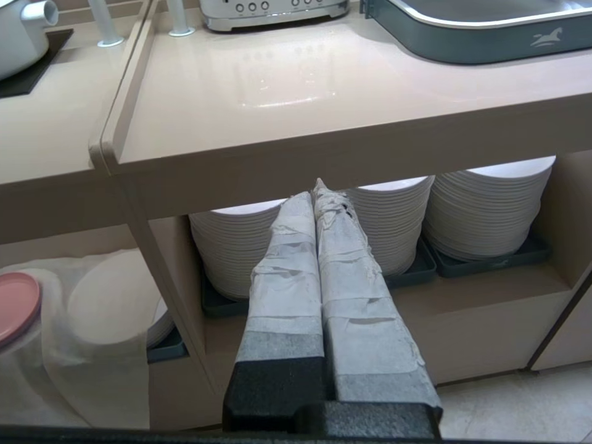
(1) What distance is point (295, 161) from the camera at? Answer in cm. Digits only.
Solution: 50.6
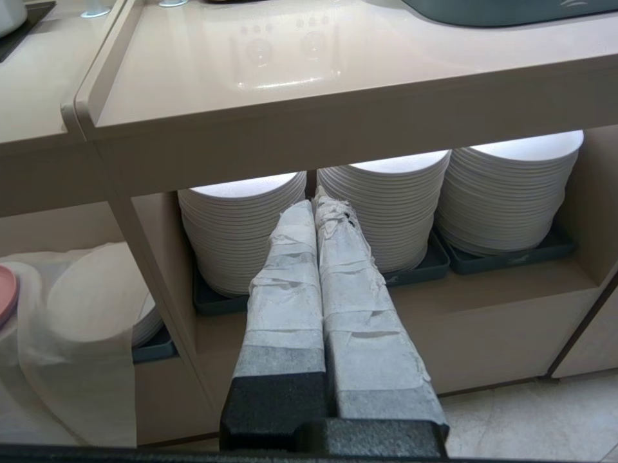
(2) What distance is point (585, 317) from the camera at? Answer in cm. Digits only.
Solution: 93.5
